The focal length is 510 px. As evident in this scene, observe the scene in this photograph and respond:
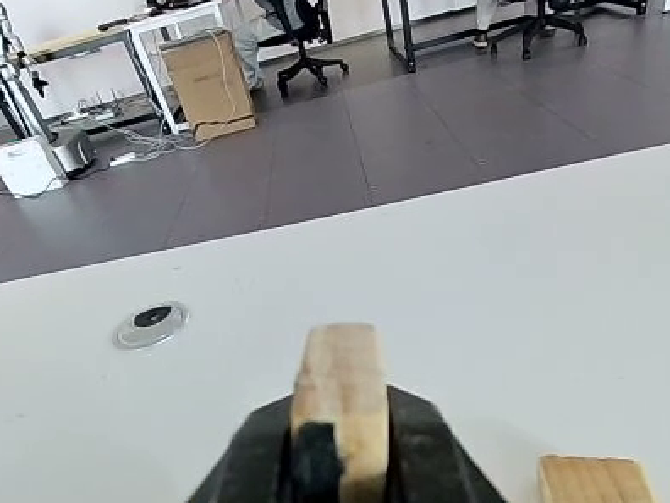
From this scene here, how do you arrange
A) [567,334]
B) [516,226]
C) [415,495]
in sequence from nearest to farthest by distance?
[415,495] → [567,334] → [516,226]

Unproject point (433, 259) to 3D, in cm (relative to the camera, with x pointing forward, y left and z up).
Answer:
(38.1, -7.3, -0.7)

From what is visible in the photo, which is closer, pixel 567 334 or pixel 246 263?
pixel 567 334

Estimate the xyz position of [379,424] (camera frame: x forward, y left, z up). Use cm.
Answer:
(6.6, -0.6, -2.3)

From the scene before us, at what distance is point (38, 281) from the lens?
49.4 cm

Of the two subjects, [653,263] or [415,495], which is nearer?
[415,495]

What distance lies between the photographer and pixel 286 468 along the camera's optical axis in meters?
0.066

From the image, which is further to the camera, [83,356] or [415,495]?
[83,356]

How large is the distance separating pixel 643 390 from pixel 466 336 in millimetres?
99

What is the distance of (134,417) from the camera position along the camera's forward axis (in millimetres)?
300

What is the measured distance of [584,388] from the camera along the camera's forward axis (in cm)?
24.8

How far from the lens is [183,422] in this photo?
11.26 inches

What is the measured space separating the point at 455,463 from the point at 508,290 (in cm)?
28.4

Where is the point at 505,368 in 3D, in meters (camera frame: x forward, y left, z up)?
(0.273, -0.094, -0.064)

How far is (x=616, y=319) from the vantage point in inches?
11.30

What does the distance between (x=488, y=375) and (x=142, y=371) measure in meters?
0.221

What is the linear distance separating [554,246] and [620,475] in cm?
21.3

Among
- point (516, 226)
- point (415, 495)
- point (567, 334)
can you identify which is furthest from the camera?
point (516, 226)

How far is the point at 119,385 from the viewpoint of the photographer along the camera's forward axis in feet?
1.080

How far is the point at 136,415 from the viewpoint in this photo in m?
0.301

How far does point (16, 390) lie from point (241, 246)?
0.669 feet

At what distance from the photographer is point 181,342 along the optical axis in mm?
355

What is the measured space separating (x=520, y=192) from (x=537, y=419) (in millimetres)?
241
